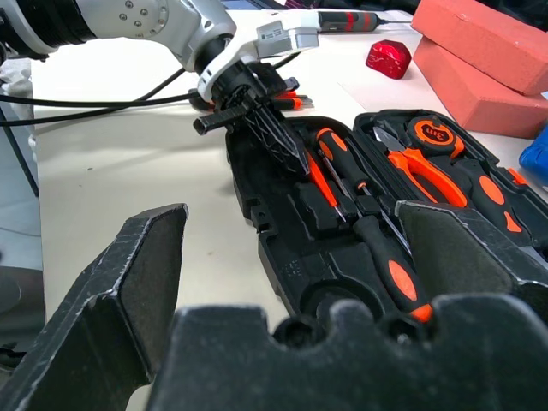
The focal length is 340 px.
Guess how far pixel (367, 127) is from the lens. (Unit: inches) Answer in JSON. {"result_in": 15.3}
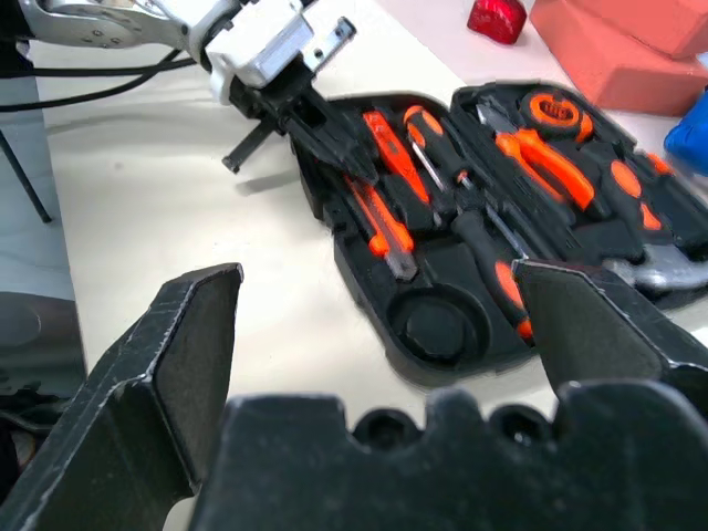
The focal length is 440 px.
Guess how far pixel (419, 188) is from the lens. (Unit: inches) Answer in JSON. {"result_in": 12.2}
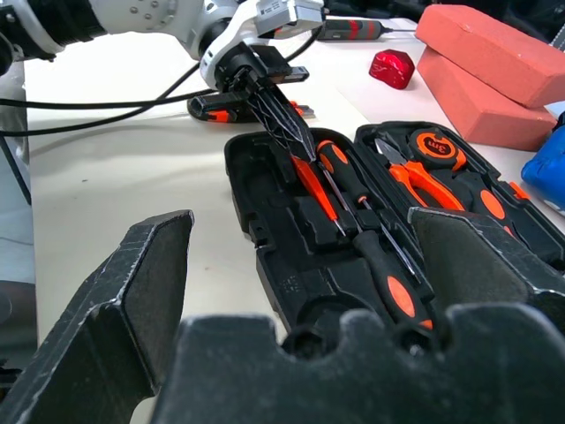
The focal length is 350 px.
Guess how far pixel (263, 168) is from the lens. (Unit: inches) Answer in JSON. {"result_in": 13.2}
